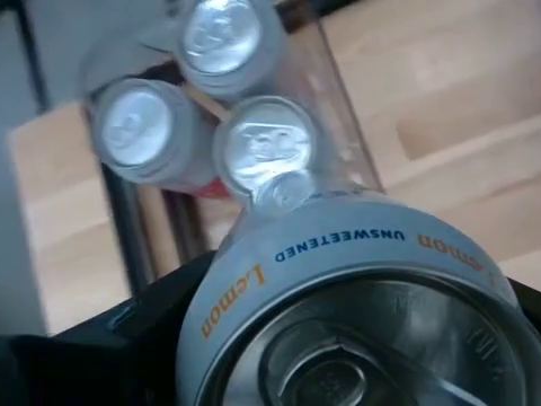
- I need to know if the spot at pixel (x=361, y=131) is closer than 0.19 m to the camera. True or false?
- false
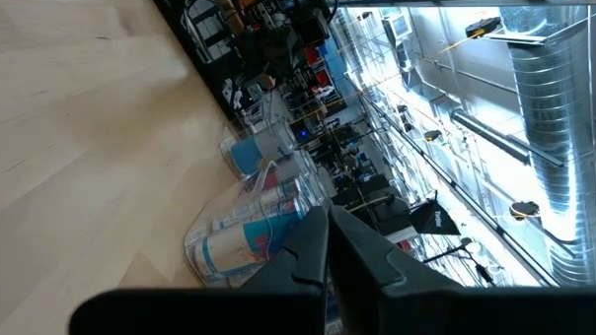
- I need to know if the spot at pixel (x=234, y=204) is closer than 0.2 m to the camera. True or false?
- false
